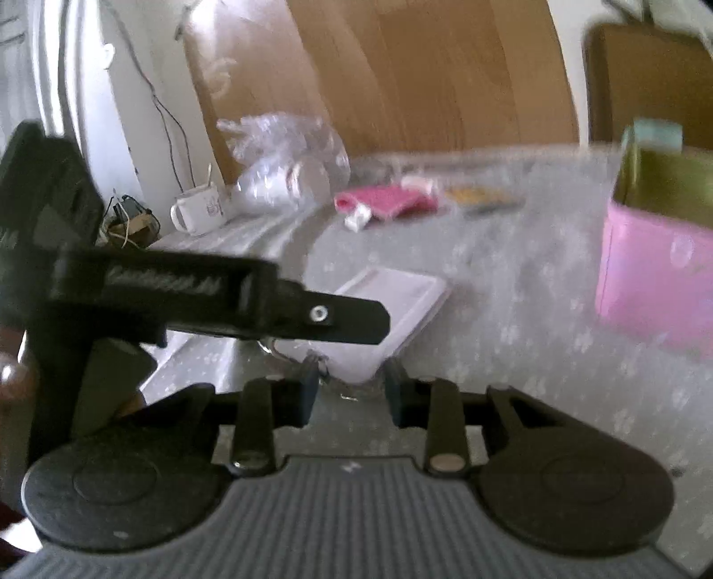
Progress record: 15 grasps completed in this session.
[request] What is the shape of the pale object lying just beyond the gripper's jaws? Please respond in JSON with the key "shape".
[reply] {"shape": "rectangular"}
[request] am i right that the spot at pixel (235,292) is further from camera than the white mug at pixel (198,214)
[reply] no
[request] How far is the white mug at pixel (198,214) away from the spot at pixel (510,55)? Roughly is fine.
[reply] Around 565 mm.
[request] Please tell me the depth of the pink cloth at pixel (383,203) as seen from the camera. Roughly is fine.
[reply] The depth is 366 mm.
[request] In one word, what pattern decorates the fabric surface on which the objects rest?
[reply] Floral
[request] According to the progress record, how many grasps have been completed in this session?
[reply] The record states that 15 grasps have been completed.
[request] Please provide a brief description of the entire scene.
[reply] A black gripper in the foreground faces a grey, flower-patterned surface on which a pale, flat object lies near its jaws. Further back are a white mug, a clear plastic bag and a folded pink cloth, while an open pink container stands on the right. A brown panel and a white wall with hanging cables form the background.
